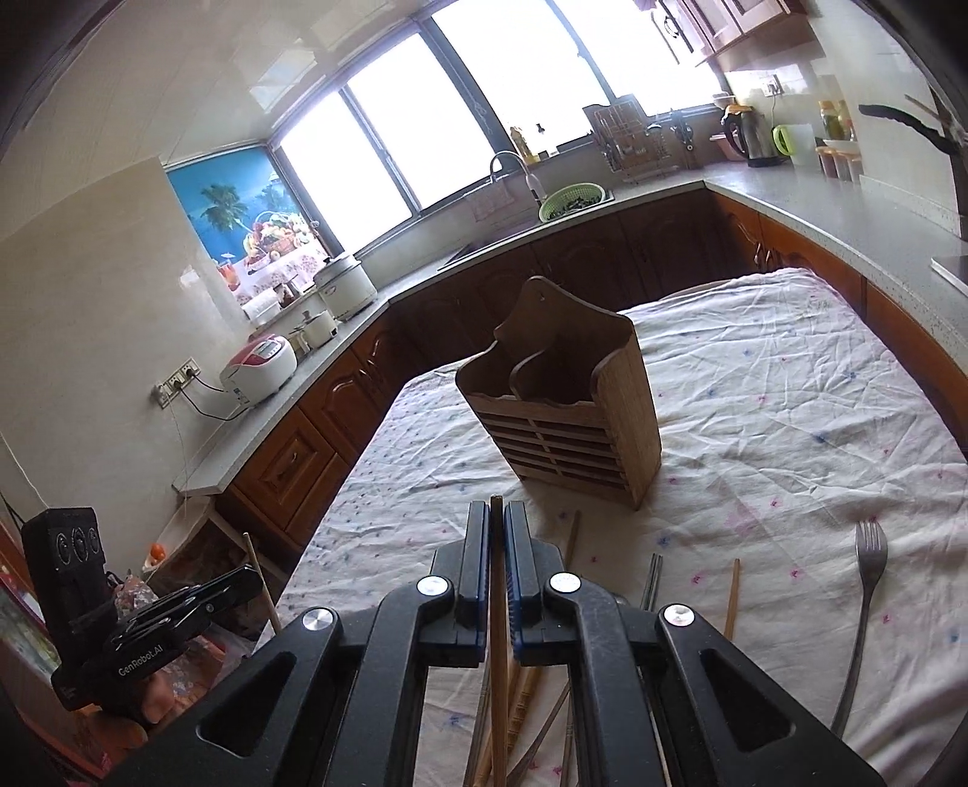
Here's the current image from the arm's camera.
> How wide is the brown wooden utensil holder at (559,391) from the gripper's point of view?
6.9 inches
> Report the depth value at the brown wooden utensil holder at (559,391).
11.7 inches
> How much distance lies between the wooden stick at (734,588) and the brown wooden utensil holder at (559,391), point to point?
8.0 inches
